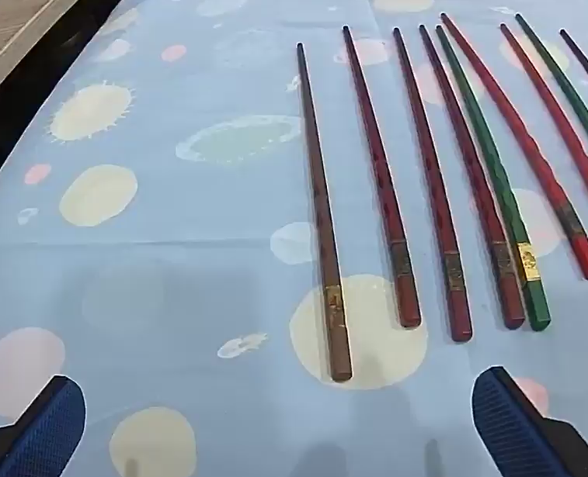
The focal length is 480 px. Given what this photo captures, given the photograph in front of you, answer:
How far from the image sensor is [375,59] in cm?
30.2

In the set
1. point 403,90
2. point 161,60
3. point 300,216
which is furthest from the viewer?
point 161,60

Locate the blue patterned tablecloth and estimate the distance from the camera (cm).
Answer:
[158, 213], 23.8 cm

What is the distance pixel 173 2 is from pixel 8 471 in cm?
43.5

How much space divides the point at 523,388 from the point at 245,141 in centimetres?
19.1

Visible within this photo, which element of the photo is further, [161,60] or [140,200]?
[161,60]

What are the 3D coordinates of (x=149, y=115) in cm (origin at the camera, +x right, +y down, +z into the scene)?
(-9.3, -7.9, 29.2)

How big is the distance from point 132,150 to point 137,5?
0.235m

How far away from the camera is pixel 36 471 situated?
0.266 ft

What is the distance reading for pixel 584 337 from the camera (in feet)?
0.555

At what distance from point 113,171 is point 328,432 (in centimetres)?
19.0

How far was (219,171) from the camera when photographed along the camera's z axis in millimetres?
252

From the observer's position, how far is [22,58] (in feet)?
0.944

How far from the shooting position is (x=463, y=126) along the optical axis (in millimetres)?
249

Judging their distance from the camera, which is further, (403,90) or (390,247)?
(403,90)

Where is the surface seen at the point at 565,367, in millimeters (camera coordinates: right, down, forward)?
(108, 51, 163)

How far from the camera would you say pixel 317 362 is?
0.593 ft

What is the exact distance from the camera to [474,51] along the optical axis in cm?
29.8
